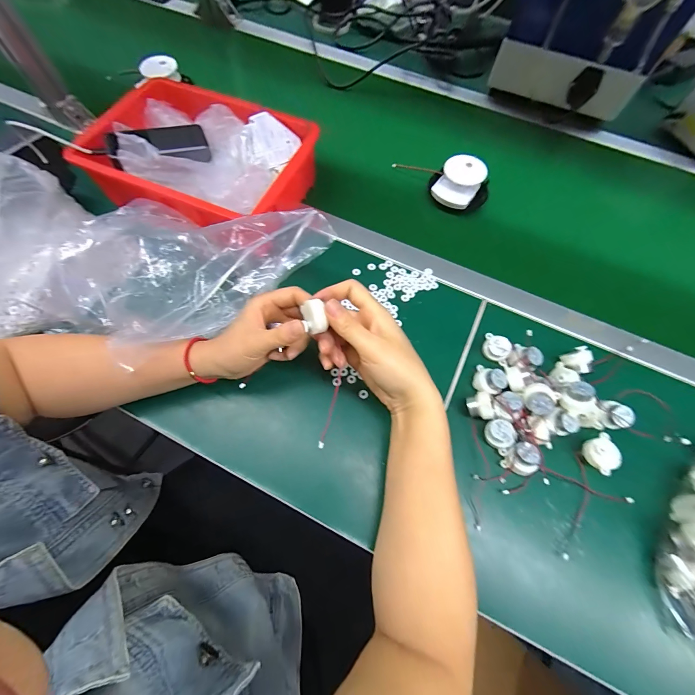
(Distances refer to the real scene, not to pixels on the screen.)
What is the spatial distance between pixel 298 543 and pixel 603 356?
19.53 inches

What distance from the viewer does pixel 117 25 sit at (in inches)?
29.61

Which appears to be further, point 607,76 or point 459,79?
point 459,79

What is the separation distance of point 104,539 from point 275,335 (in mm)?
233

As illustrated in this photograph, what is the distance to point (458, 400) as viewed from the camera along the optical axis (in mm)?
392

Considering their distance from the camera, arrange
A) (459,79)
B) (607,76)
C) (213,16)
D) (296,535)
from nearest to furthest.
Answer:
(296,535) < (607,76) < (459,79) < (213,16)

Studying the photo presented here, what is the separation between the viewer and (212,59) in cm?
78.6

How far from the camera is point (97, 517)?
0.286 metres

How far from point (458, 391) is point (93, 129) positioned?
59.5cm

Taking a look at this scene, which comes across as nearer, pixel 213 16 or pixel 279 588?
pixel 279 588

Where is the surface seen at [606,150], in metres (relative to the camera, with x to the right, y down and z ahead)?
(0.468, -0.356, 0.570)

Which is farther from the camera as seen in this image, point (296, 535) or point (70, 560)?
point (296, 535)

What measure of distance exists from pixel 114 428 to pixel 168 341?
967 millimetres

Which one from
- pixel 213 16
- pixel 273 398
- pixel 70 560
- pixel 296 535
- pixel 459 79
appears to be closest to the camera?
pixel 70 560

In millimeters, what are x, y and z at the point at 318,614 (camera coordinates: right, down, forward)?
(-40, 367, 435)

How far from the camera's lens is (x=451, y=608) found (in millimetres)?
255

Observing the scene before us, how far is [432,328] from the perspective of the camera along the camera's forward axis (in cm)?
42.9

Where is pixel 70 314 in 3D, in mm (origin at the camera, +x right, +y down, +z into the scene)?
(-347, -41, 396)

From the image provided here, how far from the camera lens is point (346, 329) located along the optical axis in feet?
0.918

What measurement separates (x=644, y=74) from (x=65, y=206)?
0.904 meters

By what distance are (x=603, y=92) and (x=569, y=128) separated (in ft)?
0.279

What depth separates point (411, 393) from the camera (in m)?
0.278

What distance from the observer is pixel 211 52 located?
773 millimetres
